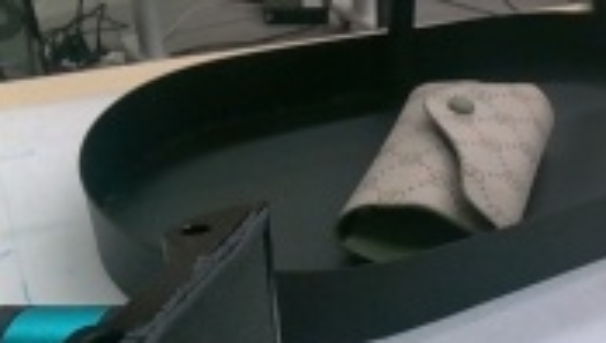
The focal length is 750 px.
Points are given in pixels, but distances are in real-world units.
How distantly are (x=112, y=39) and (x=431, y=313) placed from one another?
1823 millimetres

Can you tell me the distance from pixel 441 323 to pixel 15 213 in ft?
0.535

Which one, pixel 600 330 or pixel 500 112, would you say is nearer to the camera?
pixel 600 330

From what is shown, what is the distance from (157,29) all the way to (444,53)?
1521 mm

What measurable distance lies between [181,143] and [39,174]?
0.178ft

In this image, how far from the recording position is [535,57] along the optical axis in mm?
386

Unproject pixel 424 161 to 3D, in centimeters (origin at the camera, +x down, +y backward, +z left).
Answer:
(-0.4, -26.2, -4.3)

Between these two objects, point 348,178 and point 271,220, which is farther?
point 348,178

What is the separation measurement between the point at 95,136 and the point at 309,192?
0.253 feet

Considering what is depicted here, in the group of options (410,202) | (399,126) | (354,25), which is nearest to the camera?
(410,202)

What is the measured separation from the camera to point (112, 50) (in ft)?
6.350

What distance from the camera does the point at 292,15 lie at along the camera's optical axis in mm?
2135

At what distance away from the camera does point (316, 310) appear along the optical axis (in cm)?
22.0

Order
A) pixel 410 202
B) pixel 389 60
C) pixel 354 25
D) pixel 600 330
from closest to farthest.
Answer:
1. pixel 600 330
2. pixel 410 202
3. pixel 389 60
4. pixel 354 25

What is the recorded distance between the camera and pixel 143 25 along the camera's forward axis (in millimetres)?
1798

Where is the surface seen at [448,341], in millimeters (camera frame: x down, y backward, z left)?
(52, -225, -45)

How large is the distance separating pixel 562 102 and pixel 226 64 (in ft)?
0.532

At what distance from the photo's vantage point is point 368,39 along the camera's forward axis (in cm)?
35.6

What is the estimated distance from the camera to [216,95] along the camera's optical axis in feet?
1.106

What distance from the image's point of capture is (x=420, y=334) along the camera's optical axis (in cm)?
22.9

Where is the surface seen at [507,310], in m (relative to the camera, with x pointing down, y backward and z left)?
(0.045, -0.235, -0.066)

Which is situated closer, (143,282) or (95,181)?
(143,282)

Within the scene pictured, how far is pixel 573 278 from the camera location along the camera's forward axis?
247mm
